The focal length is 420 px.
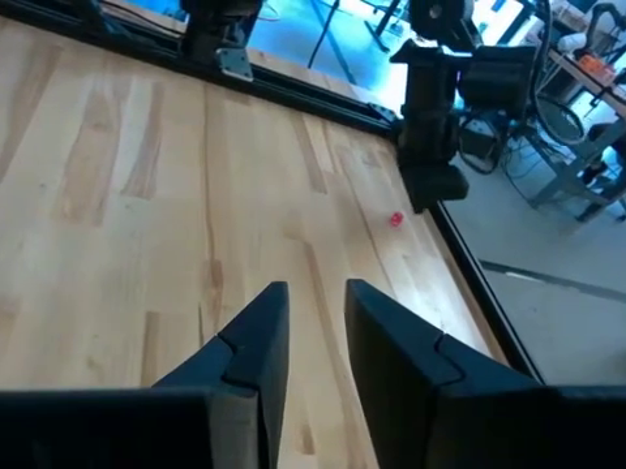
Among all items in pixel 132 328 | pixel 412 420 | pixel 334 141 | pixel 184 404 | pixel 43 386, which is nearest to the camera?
pixel 184 404

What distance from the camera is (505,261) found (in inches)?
105.01

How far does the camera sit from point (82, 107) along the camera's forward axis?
46.0 cm

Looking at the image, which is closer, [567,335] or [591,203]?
[567,335]

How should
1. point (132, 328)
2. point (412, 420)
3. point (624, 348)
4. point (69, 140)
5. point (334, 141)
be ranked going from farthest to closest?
point (624, 348)
point (334, 141)
point (69, 140)
point (132, 328)
point (412, 420)

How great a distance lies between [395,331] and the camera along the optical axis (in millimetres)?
77

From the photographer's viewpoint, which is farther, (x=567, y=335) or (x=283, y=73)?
(x=567, y=335)

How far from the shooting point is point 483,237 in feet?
9.030

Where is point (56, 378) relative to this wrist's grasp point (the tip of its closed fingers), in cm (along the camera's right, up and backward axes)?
(-17.3, -7.8, -15.9)

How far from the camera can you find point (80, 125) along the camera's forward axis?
43.9 centimetres

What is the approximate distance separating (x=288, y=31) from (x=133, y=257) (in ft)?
11.226

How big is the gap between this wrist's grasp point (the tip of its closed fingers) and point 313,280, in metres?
0.337

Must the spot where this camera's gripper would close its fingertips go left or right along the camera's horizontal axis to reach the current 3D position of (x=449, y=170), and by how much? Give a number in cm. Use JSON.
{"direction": "right", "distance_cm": 15.1}

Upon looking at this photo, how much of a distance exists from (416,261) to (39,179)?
1.426ft

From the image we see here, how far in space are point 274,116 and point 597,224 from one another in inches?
161.90

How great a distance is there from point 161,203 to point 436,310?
1.088 ft

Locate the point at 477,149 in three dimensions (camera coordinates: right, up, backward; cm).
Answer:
(20.1, 10.5, -53.2)

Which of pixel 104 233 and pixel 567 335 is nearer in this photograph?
pixel 104 233

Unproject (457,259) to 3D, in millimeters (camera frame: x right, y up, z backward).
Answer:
(198, -35, -600)

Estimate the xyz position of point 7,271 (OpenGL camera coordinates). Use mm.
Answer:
(-228, -28, -299)

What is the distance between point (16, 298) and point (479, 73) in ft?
1.537

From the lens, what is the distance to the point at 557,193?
143.06 inches

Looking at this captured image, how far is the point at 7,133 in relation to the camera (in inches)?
15.18

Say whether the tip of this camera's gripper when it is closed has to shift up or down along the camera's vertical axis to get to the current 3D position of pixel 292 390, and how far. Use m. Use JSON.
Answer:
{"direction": "down", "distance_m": 0.110}

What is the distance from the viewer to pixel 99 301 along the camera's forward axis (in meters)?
0.319

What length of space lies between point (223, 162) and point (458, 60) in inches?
11.26

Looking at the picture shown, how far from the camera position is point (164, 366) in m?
0.309
